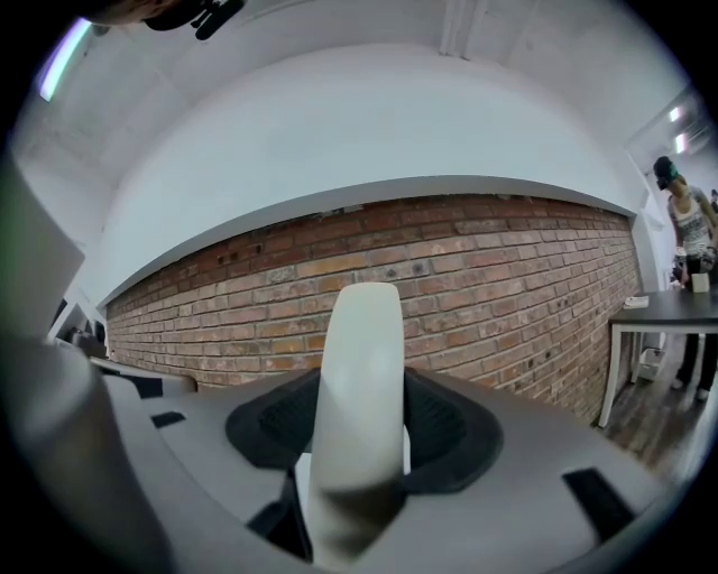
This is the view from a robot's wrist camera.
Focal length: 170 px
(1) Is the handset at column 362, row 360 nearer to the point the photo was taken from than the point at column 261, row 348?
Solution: Yes
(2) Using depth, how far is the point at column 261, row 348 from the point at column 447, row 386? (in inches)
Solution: 24.2 inches
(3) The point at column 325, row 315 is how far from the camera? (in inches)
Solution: 20.2 inches
